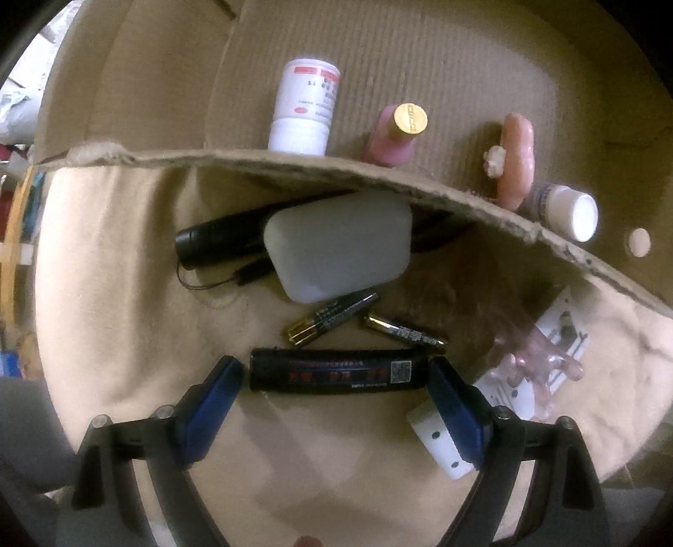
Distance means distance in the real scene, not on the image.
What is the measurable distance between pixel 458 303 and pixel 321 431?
0.079 meters

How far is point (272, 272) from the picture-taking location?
3.80 inches

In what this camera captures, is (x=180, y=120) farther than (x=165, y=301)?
No

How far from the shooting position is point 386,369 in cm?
9.7

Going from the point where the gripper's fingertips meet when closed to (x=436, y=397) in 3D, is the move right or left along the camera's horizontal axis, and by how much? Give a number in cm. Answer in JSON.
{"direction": "right", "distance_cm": 4.0}

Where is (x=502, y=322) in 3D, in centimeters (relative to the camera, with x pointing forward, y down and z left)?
(9.8, 1.6, -7.6)

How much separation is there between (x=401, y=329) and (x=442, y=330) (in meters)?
0.019

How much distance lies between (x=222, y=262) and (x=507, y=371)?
0.131 m

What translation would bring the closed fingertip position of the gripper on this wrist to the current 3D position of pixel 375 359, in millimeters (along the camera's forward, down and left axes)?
(-33, -7, -16)

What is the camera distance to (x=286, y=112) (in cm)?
7.1

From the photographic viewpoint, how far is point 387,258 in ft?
0.280

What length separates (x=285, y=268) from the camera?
0.085 meters

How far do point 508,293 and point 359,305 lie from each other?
0.071 metres

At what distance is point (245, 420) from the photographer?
0.096 m

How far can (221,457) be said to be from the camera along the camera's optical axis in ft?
0.310

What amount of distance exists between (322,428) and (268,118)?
0.133m

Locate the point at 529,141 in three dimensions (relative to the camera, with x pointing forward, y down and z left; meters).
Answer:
(0.071, -0.059, -0.080)

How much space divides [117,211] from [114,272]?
33 mm

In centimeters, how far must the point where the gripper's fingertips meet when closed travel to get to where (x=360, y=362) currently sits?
3.6

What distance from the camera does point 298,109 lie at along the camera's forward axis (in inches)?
2.76

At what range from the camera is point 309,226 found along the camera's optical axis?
0.261ft

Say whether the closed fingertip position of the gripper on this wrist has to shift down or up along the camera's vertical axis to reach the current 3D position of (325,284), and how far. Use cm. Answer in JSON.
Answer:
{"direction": "up", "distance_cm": 3.5}

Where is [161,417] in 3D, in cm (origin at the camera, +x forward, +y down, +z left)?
(6.2, 4.2, 5.5)
